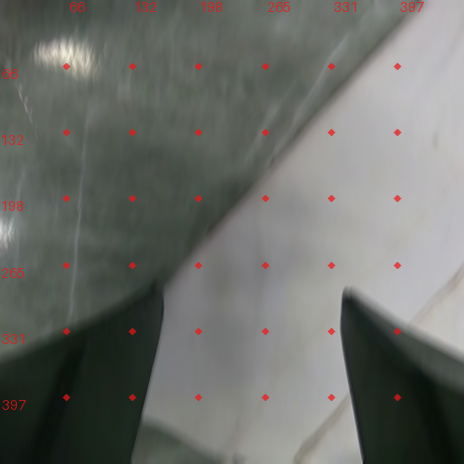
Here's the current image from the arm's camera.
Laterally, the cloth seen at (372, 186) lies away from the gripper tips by 0.07 m right.
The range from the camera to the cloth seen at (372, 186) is 0.23 m.
